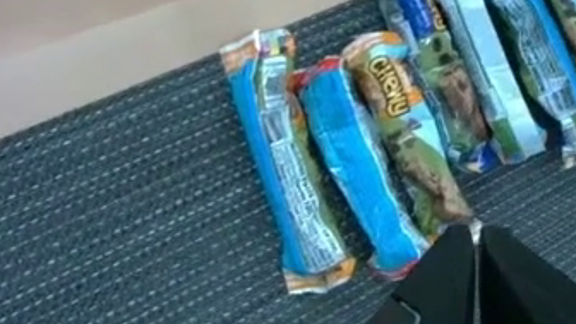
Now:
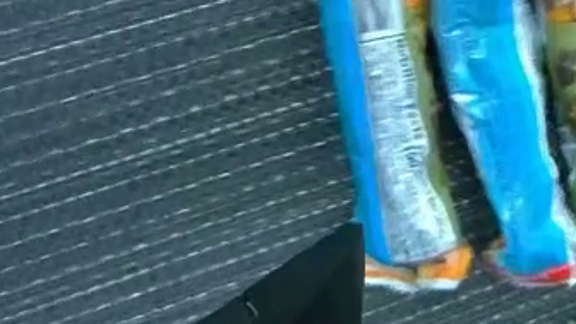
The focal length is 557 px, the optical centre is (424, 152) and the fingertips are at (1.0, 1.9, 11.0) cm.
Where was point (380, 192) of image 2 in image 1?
[294, 230]
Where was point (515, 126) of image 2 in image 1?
[367, 180]
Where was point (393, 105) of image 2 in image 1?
[294, 179]
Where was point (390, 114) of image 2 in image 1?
[293, 184]
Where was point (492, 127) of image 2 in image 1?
[354, 183]
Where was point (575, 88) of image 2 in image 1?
[400, 154]
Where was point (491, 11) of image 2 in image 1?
[342, 119]
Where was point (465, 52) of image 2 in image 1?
[332, 144]
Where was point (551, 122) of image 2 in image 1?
[395, 176]
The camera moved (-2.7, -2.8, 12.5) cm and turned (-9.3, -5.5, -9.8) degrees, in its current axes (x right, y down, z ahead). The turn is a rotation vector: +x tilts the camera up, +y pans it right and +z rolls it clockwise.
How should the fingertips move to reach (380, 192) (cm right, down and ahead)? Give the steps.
Match in image 1: (294, 230)
Lens distortion: small
Corrected for the turn = (294, 230) rotated by (9.3, 5.5, 9.8) degrees = (346, 121)
Parallax in y = 121 - 192 = -71 px
Pixels from centre = 121 - 152 = -31 px
Depth = (focal length × move down - pixels from centre × move ahead) / parallax = (557 × (-2.8) - (-31) × 12.5) / (-71) = (-1559.6 - (-387.5)) / (-71) = -1172.1 / (-71) = 16.5 cm
Right of the camera = (x - centre x) × depth / focal length = (380 - 424) × 16.5 / 557 = -1.3 cm
Down from the camera = (y - centre y) × depth / focal length = (192 - 152) × 16.5 / 557 = 1.2 cm
Offset = (right, down, depth) - fingertips = (-1.3, 1.2, 16.5) - (1.0, 1.9, 11.0) = (-2.3, -0.7, 5.5) cm
Is that point where the fingertips would close? no
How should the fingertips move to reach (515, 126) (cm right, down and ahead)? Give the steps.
Match in image 1: (367, 180)
Lens distortion: small
Corrected for the turn = (367, 180) rotated by (9.3, 5.5, 9.8) degrees = (424, 84)
Parallax in x = 424 - 515 = -91 px
Pixels from centre = 424 - 424 = 0 px
Depth = (focal length × move right - pixels from centre × move ahead) / parallax = (557 × (-2.7) - 0 × 12.5) / (-91) = (-1503.9 - 0) / (-91) = -1503.9 / (-91) = 16.5 cm
Right of the camera = (x - centre x) × depth / focal length = (515 - 424) × 16.5 / 557 = 2.7 cm
Down from the camera = (y - centre y) × depth / focal length = (126 - 152) × 16.5 / 557 = -0.8 cm
Offset = (right, down, depth) - fingertips = (2.7, -0.8, 16.5) - (1.0, 1.9, 11.0) = (1.7, -2.7, 5.5) cm
Is that point where the fingertips would close? no
